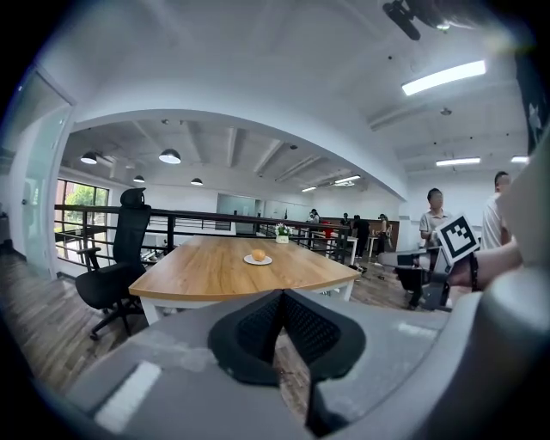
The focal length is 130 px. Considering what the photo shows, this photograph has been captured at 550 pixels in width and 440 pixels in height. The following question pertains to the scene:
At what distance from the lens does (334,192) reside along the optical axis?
5.432 meters

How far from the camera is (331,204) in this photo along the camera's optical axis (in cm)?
544.3

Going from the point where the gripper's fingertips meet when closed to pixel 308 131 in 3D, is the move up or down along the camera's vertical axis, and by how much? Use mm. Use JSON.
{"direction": "up", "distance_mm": 1354}

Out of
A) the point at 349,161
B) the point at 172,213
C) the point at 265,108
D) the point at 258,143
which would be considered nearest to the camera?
the point at 172,213

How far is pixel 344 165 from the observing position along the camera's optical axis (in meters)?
2.087

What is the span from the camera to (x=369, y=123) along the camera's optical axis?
2.145 meters

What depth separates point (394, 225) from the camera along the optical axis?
3665 millimetres

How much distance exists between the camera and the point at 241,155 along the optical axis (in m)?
4.729

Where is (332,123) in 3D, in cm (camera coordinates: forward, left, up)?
(179.3, -93.7, 168.9)

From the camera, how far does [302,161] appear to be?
4.470 metres

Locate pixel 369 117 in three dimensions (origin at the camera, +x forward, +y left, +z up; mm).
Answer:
(1975, -2005, 2273)

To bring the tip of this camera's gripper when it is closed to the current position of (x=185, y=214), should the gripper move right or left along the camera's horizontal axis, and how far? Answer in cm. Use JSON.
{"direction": "left", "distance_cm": 94.0}

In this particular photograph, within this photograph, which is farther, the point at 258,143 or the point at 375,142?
the point at 258,143

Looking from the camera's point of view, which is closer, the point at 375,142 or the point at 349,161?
the point at 349,161

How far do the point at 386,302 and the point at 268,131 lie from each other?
281.7 cm

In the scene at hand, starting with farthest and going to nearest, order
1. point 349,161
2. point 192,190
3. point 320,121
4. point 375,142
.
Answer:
point 192,190 → point 375,142 → point 349,161 → point 320,121

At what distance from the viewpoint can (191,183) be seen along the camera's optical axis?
4697 mm

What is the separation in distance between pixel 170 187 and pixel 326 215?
6759mm

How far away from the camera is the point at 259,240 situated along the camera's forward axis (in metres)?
1.277

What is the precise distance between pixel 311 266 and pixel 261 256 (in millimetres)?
278

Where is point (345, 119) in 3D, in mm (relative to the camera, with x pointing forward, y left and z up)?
(1928, -1318, 1968)

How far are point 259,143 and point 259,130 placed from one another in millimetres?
2895

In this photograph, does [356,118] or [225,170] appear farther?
[225,170]

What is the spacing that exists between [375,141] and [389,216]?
287.2 centimetres

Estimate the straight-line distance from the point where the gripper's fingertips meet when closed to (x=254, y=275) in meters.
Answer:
0.444

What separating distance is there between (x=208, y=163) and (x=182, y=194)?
1689 millimetres

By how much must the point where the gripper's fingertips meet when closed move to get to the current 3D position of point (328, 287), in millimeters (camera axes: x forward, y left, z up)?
(396, -216, -231)
